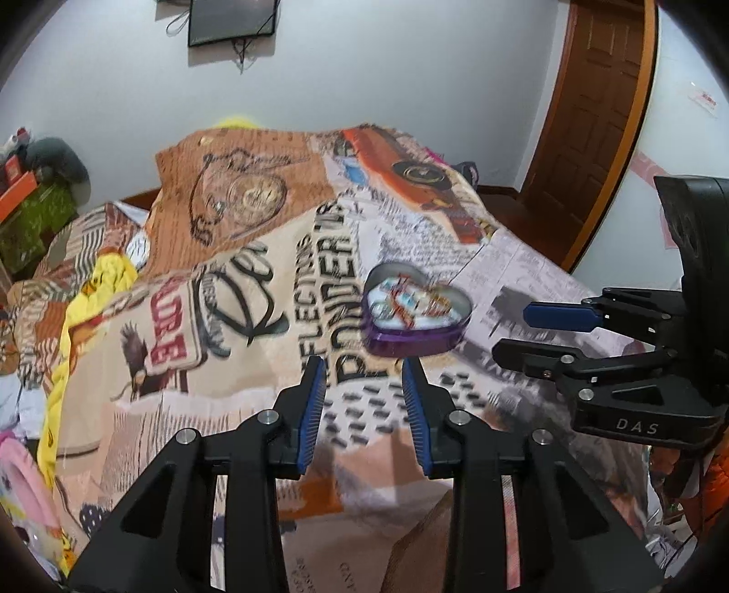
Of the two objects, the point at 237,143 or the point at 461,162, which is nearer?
the point at 237,143

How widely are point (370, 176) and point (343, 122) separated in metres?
0.92

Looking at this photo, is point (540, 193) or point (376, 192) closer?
point (376, 192)

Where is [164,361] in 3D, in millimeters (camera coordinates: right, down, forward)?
(-183, 61, 202)

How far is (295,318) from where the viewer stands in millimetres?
252

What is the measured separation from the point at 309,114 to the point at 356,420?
1.44 metres

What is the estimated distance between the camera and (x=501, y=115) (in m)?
1.49

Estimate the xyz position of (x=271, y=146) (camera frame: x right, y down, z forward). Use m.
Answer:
(-0.232, -0.364, 0.596)

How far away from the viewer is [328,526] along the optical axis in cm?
12.0

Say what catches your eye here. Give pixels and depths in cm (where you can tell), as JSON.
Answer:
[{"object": "bedspread", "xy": [255, 274], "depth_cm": 30.3}, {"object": "yellow cloth", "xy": [91, 292]}, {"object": "wooden door", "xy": [592, 114]}, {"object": "purple heart-shaped tin", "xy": [413, 340], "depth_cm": 21.1}]

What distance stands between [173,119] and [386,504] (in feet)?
5.05

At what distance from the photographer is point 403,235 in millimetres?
362

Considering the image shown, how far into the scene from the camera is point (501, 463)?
0.06 m

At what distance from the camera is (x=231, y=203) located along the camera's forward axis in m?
0.49

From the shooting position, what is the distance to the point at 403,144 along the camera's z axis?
0.72m

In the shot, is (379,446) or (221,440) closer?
(221,440)

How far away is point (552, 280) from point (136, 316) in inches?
19.92

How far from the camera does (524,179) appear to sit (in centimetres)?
187.7
